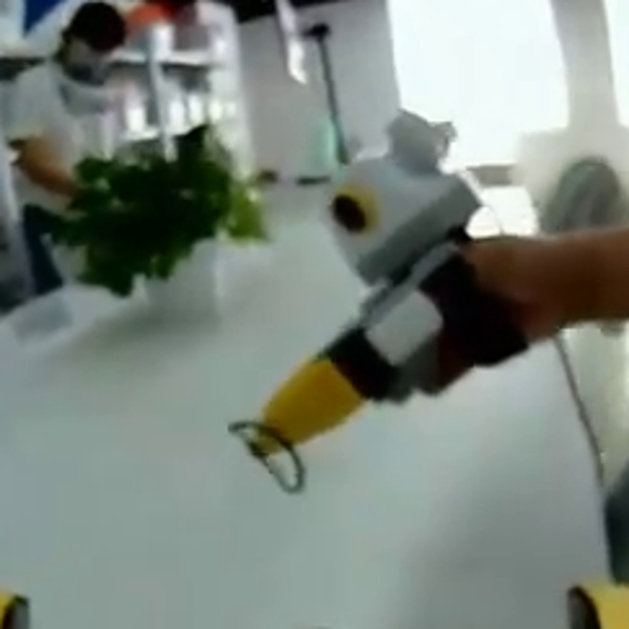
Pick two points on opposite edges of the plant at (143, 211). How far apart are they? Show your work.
True size: about 30.7 cm
Endpoints: (64, 244), (237, 173)
Apparent size = sqrt((237 - 64)^2 + (244 - 173)^2) = 187 px
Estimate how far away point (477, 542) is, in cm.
35.0
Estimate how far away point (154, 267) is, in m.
0.853
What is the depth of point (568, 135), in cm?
430.4
